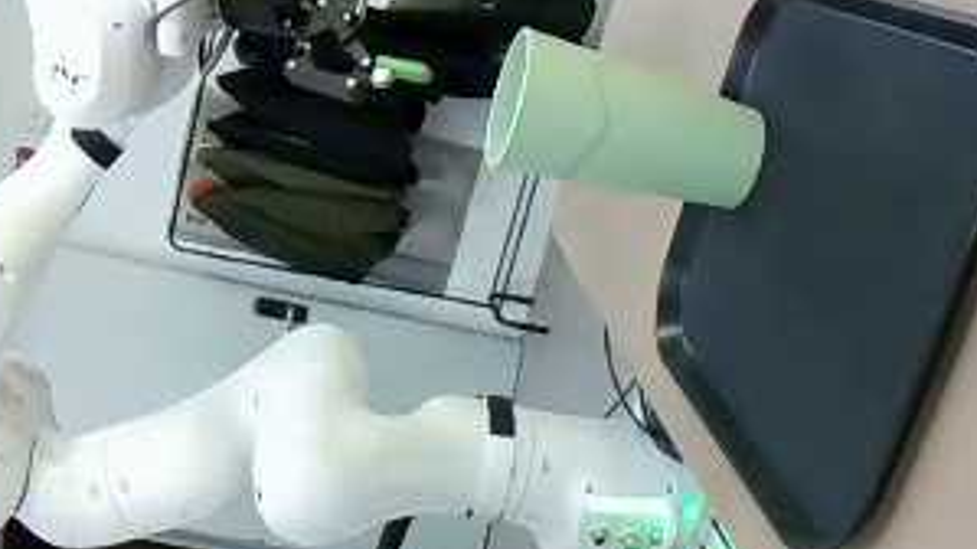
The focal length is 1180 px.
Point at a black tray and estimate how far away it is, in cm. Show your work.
Pixel: (808, 302)
Edge pixels: (751, 490), (909, 5)
Size in the image = √((909 − 751)² + (490 − 5)²) = 510 px
True size ≈ 26.5 cm
Depth = focal length × true size ÷ size in the image = 1180 × 26.5 ÷ 510 = 61.3 cm
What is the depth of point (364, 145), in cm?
397.9
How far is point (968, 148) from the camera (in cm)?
50.4
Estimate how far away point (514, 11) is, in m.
4.03
